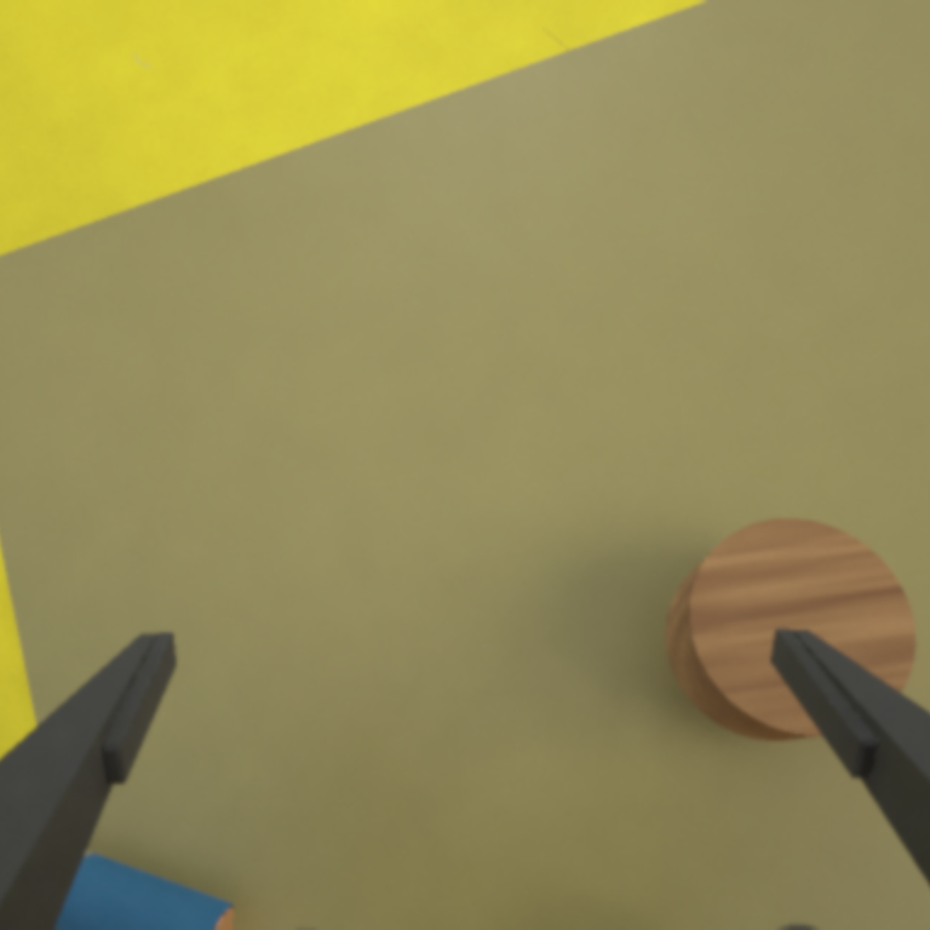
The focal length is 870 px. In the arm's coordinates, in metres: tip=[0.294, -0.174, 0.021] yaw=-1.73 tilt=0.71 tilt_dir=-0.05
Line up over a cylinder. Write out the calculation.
Cylinder: at (783, 594)
Spot straight below the gripper: (479, 681)
Error right in the image ≈ 0.054 m
Error up in the image ≈ 0.012 m
Image right, in the arm's axes = (cos(yaw), sin(yaw)) = (cos(-1.73), sin(-1.73)) = (-0.159, -0.987)
Image up, in the arm's axes = (-sin(yaw), cos(yaw)) = (0.987, -0.159)
Move = error right · image right + error up · image up = 0.054 · (-0.159, -0.987) + 0.012 · (0.987, -0.159) = (0.003, -0.055) m
Target = tip + move = (0.294, -0.174) + (0.003, -0.055) = (0.297, -0.229) m
Distance to move = √(0.003² + (-0.055)²) = 0.055 m
Lined up already (within 0.02 m)? 0.055 ≥ 0.02, so no
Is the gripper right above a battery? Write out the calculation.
Battery: at (136, 902)
Spot straight below the gripper: (479, 681)
Error right in the image ≈ -0.062 m
Error up in the image ≈ -0.038 m
Image right, in the arm's axes = (cos(yaw), sin(yaw)) = (cos(-1.73), sin(-1.73)) = (-0.159, -0.987)
Image up, in the arm's axes = (-sin(yaw), cos(yaw)) = (0.987, -0.159)
Move = error right · image right + error up · image up = -0.062 · (-0.159, -0.987) + (-0.038) · (0.987, -0.159) = (-0.028, 0.067) m
Target = tip + move = (0.294, -0.174) + (-0.028, 0.067) = (0.266, -0.107) m
Distance to move = √((-0.028)² + 0.067²) = 0.073 m
Lined up (within 0.02 m)? 0.073 ≥ 0.02, so no
